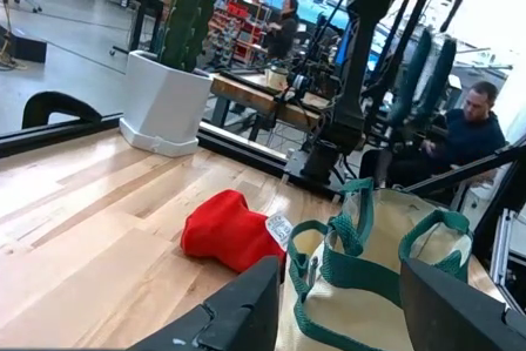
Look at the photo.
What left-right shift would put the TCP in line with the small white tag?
Left: 39mm
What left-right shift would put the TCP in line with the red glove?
Left: 93mm
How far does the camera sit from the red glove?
396mm
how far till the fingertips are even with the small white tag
265mm
